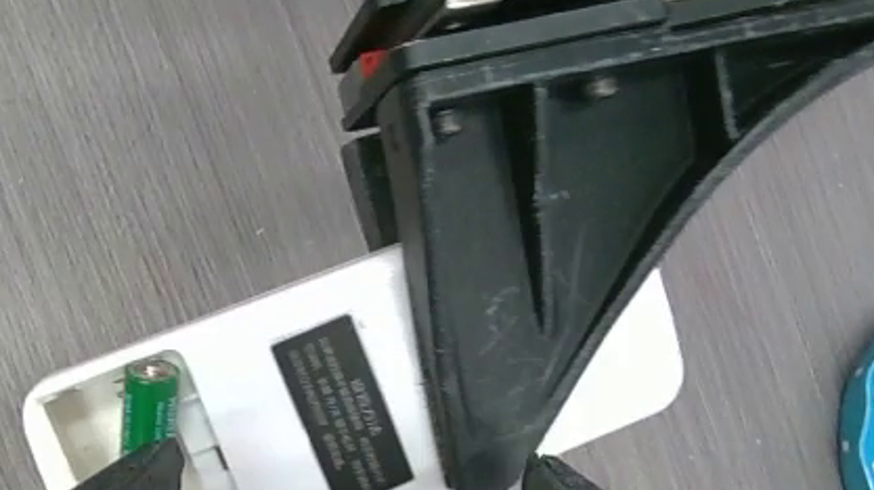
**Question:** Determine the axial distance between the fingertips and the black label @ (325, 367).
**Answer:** 2 centimeters

